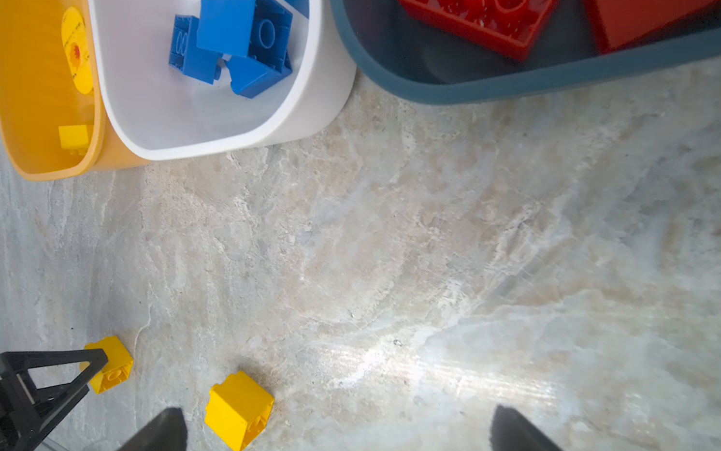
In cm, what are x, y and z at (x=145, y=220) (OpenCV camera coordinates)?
(-20.5, -0.4, 29.7)

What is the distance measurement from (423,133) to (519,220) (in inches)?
2.63

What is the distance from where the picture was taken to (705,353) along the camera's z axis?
0.147 metres

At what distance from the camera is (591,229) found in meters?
0.159

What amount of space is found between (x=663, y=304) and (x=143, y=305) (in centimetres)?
39.2

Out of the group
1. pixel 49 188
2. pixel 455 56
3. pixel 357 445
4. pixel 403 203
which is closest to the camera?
pixel 455 56

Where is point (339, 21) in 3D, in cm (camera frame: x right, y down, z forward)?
(-0.9, -7.3, 12.8)

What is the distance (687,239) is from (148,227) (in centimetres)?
37.2

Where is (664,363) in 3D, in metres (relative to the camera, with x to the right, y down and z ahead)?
(0.135, 0.058, 0.153)

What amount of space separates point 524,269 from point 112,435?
1.613 ft

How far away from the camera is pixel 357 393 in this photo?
22.0 cm

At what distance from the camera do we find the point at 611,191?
155mm

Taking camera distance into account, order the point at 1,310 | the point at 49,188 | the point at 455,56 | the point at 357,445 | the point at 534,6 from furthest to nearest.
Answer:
the point at 1,310 > the point at 49,188 > the point at 357,445 > the point at 455,56 > the point at 534,6

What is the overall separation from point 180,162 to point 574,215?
0.281 m

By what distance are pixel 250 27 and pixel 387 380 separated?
20.8 centimetres

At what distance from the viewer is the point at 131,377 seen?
33.8cm

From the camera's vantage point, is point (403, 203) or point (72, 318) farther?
point (72, 318)

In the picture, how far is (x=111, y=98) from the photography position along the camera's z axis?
0.199m

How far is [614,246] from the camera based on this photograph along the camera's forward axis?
0.157 meters

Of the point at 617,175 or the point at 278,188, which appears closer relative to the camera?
the point at 617,175

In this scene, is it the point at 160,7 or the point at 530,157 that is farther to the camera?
the point at 160,7

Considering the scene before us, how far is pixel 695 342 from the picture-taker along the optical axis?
0.487ft

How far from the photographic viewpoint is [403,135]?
0.191 meters
